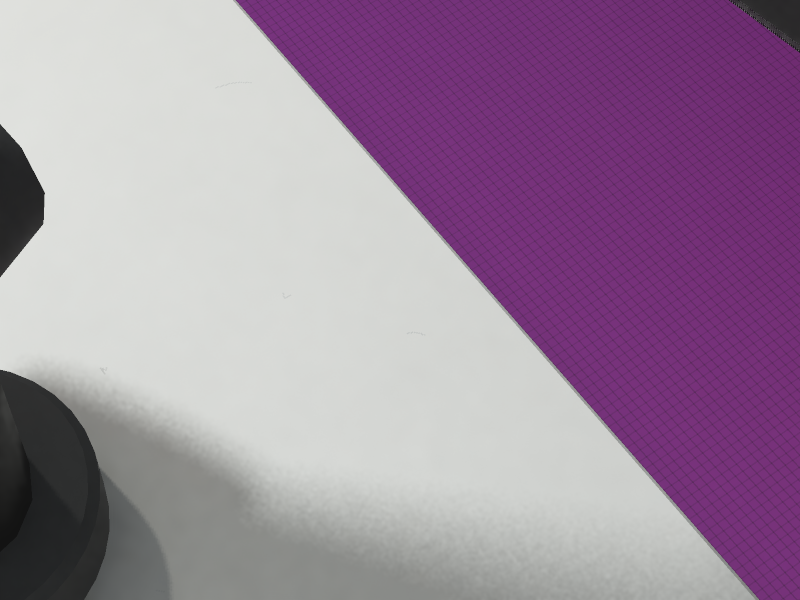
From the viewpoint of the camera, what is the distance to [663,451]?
6.005 ft

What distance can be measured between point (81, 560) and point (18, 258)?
163 mm

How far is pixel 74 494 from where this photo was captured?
0.71m

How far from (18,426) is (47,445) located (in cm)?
1.4

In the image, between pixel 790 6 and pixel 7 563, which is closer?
pixel 790 6

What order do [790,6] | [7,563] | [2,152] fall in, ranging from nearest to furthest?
[790,6] → [2,152] → [7,563]

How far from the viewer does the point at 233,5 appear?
0.89 meters

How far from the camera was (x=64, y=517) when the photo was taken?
0.70 m

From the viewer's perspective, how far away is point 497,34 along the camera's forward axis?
6.932 ft

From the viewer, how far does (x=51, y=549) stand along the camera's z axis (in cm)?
69.8

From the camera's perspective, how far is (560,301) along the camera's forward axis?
1.92m

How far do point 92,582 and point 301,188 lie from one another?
20.3cm

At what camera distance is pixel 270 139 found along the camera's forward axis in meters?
0.84

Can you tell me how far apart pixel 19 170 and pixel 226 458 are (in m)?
0.22

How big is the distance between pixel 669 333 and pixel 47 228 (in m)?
1.17

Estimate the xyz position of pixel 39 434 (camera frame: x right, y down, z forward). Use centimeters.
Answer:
(-13.7, 5.1, 72.4)

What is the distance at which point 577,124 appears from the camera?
2.04 m

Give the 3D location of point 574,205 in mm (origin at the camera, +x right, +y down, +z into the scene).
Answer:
(182, -99, 1987)

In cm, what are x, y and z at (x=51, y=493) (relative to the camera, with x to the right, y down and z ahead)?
(-13.0, 7.2, 71.0)

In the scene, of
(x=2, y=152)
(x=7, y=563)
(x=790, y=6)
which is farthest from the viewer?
(x=7, y=563)

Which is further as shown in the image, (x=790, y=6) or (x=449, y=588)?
(x=449, y=588)

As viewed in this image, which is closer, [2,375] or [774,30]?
[774,30]
